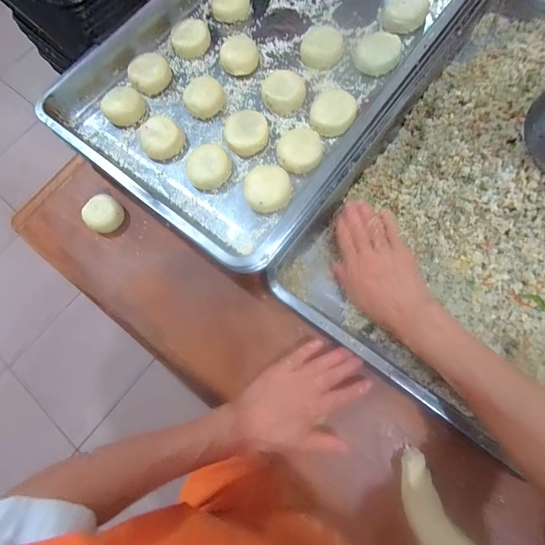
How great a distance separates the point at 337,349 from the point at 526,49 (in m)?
0.536

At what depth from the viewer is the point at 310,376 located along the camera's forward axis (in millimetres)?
337

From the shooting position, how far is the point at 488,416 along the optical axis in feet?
0.813

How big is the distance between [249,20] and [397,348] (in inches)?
21.26

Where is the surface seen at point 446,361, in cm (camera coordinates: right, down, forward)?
(16.0, 8.2, 27.7)

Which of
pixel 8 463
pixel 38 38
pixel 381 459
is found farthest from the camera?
pixel 8 463

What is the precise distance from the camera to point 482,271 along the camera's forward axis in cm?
30.9

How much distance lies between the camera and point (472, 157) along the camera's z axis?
347 mm

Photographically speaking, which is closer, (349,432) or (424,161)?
(349,432)

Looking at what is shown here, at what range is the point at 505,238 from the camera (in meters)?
0.311

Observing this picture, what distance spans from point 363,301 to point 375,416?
135mm

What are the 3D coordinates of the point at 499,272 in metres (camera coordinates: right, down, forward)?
(0.231, 0.000, 0.306)

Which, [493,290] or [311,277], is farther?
[311,277]

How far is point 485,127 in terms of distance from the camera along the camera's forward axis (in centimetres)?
34.8

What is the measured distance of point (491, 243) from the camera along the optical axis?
313mm

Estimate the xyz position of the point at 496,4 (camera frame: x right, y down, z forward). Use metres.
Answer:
(0.362, -0.433, 0.487)

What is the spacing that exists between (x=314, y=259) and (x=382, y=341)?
13.2 cm

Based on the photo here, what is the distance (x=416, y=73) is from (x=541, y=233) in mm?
257

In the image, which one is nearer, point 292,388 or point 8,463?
point 292,388

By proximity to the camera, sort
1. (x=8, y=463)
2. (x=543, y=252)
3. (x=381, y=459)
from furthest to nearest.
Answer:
(x=8, y=463) > (x=381, y=459) > (x=543, y=252)

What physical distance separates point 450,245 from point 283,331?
0.217 metres

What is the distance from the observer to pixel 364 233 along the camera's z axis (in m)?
0.346

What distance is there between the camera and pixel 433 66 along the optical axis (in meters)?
0.436
